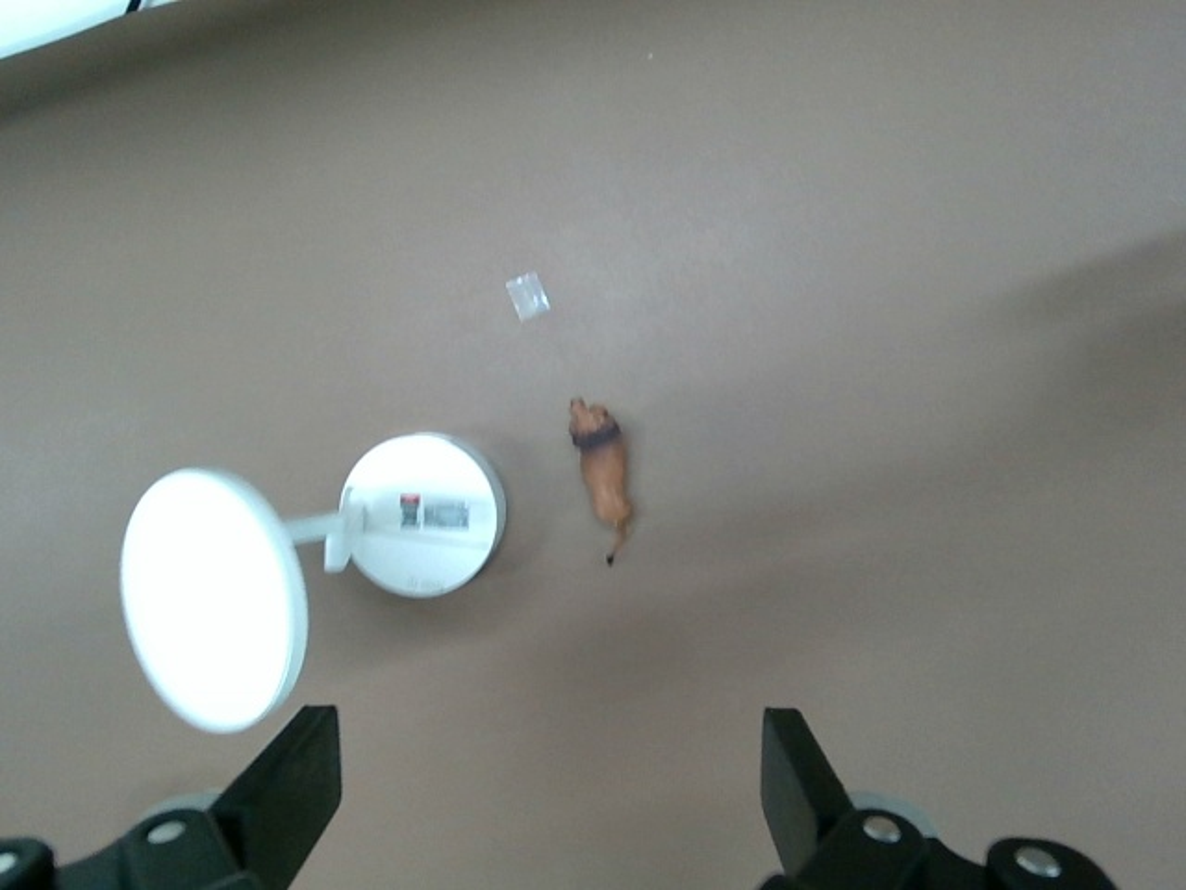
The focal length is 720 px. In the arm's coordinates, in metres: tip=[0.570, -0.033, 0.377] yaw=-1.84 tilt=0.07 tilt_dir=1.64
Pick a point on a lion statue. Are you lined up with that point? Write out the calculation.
Lion statue: at (605, 475)
Going straight down, the gripper lands at: (617, 485)
Offset right in the image ≈ -0.008 m
Offset up in the image ≈ 0.008 m
Image right, in the arm's axes = (cos(yaw), sin(yaw)) = (cos(-1.84), sin(-1.84)) = (-0.266, -0.964)
Image up, in the arm's axes = (-sin(yaw), cos(yaw)) = (0.964, -0.266)
Move = offset right * image right + offset up * image up = -0.008 * (-0.266, -0.964) + 0.008 * (0.964, -0.266) = (0.010, 0.006) m
Target = tip + move = (0.570, -0.033) + (0.010, 0.006) = (0.580, -0.027) m
Length of the move = sqrt(0.010^2 + 0.006^2) = 0.012 m
Lined up (within 0.02 m)? 0.012 < 0.02, so yes
